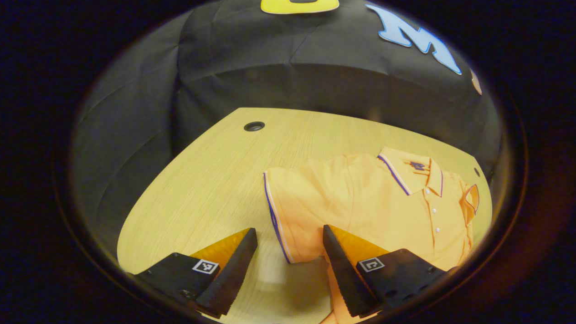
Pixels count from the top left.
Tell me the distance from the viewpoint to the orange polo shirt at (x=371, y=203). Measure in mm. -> It's 176 mm away.
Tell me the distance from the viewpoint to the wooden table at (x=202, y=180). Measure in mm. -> It's 227 mm away.
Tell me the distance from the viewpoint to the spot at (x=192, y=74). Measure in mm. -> It's 467 mm away.
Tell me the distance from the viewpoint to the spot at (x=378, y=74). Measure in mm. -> It's 318 mm away.
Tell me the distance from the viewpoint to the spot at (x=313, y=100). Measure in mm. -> It's 444 mm away.
